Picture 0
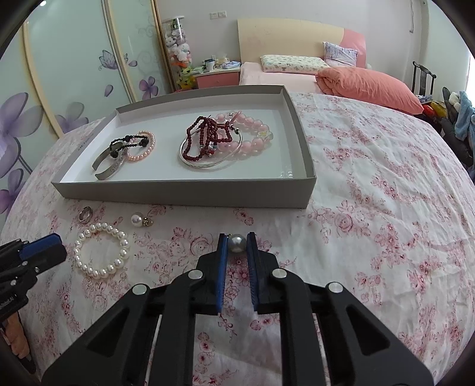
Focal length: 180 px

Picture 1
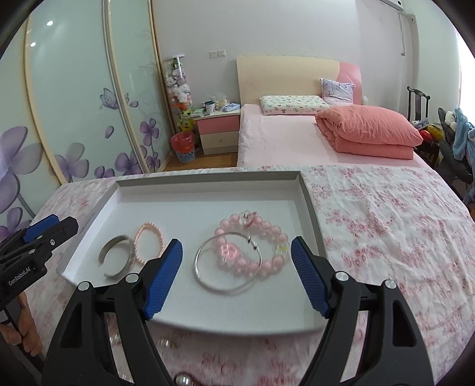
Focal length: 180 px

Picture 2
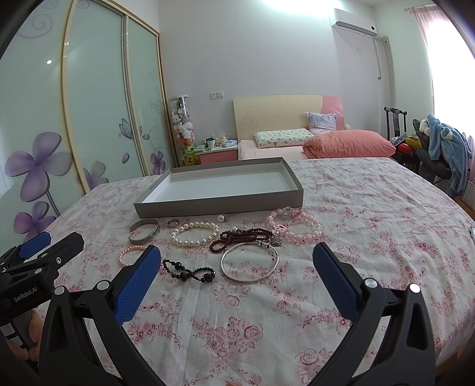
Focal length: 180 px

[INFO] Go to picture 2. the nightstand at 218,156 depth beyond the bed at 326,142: 93.9 cm
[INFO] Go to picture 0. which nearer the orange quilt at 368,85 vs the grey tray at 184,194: The grey tray
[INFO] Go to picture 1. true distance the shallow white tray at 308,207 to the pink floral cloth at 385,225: 12.7 cm
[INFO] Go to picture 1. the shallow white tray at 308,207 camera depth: 20.8 cm
